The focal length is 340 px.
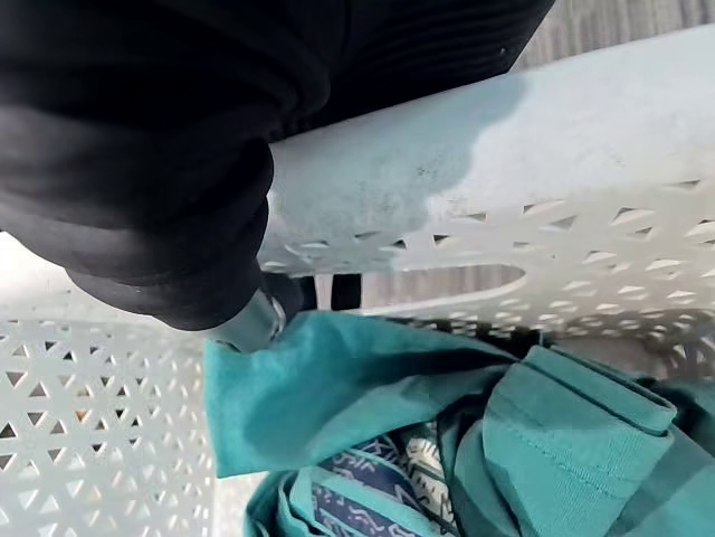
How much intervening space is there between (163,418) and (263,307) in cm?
14.0

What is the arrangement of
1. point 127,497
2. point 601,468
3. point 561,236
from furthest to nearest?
1. point 127,497
2. point 601,468
3. point 561,236

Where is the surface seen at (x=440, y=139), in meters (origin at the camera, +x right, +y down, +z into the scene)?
(0.018, -0.029, 0.067)

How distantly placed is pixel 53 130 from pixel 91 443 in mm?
171

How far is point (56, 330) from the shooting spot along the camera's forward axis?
141 mm

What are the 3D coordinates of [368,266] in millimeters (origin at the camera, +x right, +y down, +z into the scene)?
(6, -5, 103)

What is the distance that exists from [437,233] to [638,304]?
0.106m

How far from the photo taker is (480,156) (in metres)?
0.065

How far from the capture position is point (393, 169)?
0.071m

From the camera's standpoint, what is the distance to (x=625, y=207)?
6.7 centimetres

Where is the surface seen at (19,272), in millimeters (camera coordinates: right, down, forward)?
(-101, -4, 103)

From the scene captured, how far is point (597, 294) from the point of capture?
0.394 ft

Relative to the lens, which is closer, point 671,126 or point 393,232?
point 671,126

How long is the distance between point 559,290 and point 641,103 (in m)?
0.074

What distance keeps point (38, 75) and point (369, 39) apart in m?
0.056

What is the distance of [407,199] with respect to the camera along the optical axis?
0.073 m

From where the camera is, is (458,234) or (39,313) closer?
(458,234)

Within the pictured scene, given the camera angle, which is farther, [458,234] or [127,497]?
[127,497]

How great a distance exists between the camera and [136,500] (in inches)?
6.70

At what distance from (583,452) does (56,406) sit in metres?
0.201

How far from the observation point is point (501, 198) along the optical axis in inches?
2.66

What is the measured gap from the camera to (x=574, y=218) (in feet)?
0.234

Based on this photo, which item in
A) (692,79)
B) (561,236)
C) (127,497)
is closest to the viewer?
(692,79)
